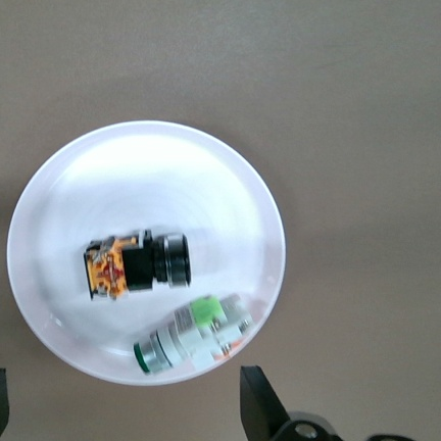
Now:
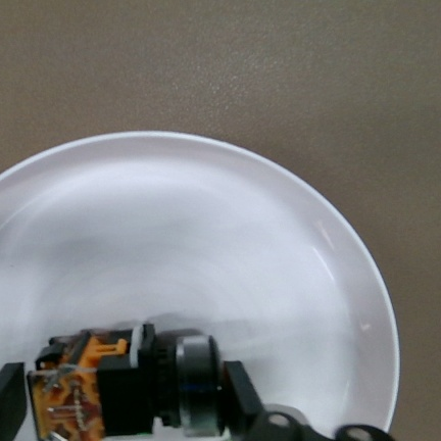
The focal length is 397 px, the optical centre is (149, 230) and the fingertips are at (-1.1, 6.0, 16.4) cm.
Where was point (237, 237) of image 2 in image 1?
[198, 180]
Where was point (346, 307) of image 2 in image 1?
[260, 221]
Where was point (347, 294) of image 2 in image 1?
[260, 213]
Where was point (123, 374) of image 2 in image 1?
[135, 251]
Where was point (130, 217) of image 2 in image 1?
[136, 170]
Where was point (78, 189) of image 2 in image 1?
[105, 154]
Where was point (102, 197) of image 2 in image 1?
[119, 158]
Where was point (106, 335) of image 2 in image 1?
[123, 238]
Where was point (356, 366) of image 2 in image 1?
[266, 253]
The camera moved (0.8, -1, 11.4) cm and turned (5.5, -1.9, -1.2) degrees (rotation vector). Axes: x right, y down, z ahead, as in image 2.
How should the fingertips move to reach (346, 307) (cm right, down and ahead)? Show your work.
In image 1: (260, 221)
Lens distortion: small
Corrected for the turn = (260, 221) rotated by (-5.5, 1.9, 1.2) degrees = (274, 262)
Shift in x = 274 - 346 = -72 px
Pixels from centre = 274 - 149 = 125 px
Depth = (focal length · move right - pixels from centre · move ahead) / shift = (397 · 0.8 - 125 · 11.4) / (-72) = (317.6 - 1425) / (-72) = -1107.4 / (-72) = 15.4 cm
Right of the camera = (x - centre x) · depth / focal length = (346 - 149) · 15.4 / 397 = 7.6 cm
Down from the camera = (y - centre y) · depth / focal length = (307 - 230) · 15.4 / 397 = 3.0 cm
Offset = (right, down, depth) - fingertips = (7.6, 3.0, 15.4) - (-1.1, 6.0, 16.4) = (8.7, -3.0, -1.0) cm
Between the fingers? no
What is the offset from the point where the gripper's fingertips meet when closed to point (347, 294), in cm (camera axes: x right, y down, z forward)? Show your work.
In image 1: (260, 213)
Lens distortion: small
Corrected for the turn = (260, 213) rotated by (-5.5, 1.9, 1.2) degrees = (274, 254)
Shift in x = 274 - 347 = -73 px
Pixels from centre = 274 - 149 = 125 px
Depth = (focal length · move right - pixels from centre · move ahead) / shift = (397 · 0.8 - 125 · 11.4) / (-73) = (317.6 - 1425) / (-73) = -1107.4 / (-73) = 15.2 cm
Right of the camera = (x - centre x) · depth / focal length = (347 - 149) · 15.2 / 397 = 7.6 cm
Down from the camera = (y - centre y) · depth / focal length = (294 - 230) · 15.2 / 397 = 2.5 cm
Offset = (right, down, depth) - fingertips = (7.6, 2.5, 15.2) - (-1.1, 6.0, 16.4) = (8.7, -3.5, -1.2) cm
Between the fingers? no
